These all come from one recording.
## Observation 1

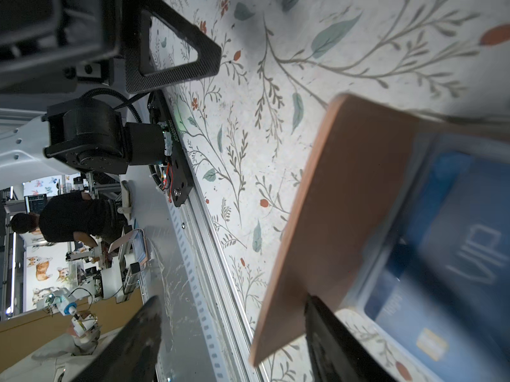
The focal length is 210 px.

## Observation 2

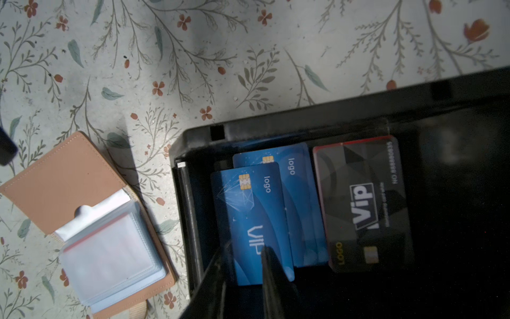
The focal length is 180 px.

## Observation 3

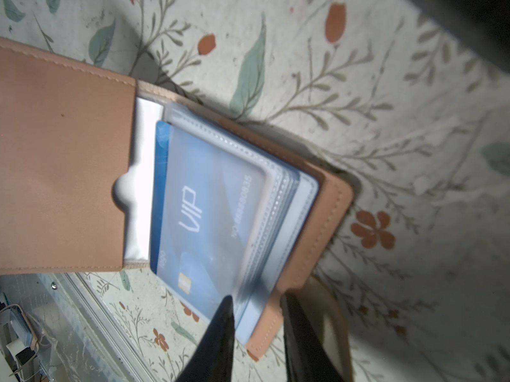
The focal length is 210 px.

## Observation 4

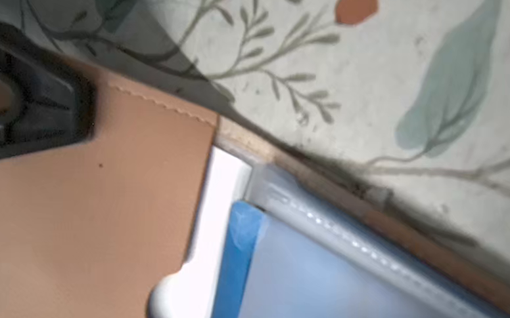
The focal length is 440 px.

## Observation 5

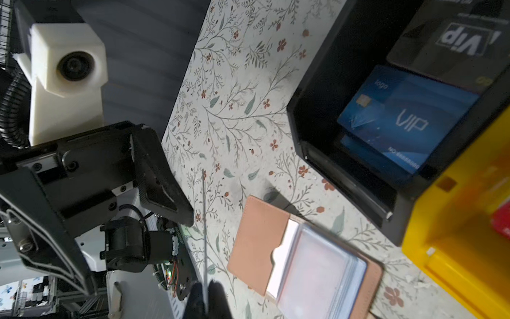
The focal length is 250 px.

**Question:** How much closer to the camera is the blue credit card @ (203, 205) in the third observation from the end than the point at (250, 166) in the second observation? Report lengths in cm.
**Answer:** 4.8

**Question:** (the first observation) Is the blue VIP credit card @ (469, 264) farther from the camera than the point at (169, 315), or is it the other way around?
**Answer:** point at (169, 315)

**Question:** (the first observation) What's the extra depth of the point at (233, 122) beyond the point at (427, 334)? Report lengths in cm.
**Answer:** 10.7

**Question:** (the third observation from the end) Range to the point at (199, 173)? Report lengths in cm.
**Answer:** 8.7

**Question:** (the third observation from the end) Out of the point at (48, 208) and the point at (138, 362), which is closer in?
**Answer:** point at (48, 208)

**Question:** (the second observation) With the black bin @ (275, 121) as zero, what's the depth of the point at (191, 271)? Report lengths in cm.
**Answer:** 5.8

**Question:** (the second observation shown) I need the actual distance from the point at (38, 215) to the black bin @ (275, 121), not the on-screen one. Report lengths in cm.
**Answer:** 24.8

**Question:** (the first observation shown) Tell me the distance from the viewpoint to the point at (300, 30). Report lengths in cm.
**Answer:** 14.8

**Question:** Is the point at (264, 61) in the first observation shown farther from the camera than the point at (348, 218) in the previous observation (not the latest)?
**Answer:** yes

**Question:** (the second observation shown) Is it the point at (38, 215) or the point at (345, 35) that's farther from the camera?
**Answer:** point at (38, 215)

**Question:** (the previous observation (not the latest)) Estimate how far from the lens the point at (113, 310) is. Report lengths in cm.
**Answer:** 12.4

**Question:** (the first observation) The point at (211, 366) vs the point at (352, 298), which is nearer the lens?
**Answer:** point at (352, 298)

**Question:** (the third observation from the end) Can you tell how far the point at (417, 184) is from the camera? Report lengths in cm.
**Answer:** 6.3

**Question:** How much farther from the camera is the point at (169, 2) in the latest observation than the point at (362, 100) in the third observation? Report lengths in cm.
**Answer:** 47.9

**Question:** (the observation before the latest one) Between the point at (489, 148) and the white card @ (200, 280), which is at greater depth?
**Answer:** white card @ (200, 280)

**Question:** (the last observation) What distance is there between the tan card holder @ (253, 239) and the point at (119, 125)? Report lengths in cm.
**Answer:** 21.0

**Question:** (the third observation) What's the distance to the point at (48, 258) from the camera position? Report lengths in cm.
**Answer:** 10.7

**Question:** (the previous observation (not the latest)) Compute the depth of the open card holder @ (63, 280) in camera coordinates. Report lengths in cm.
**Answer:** 12.3

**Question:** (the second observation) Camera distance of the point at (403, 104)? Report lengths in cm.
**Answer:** 6.9

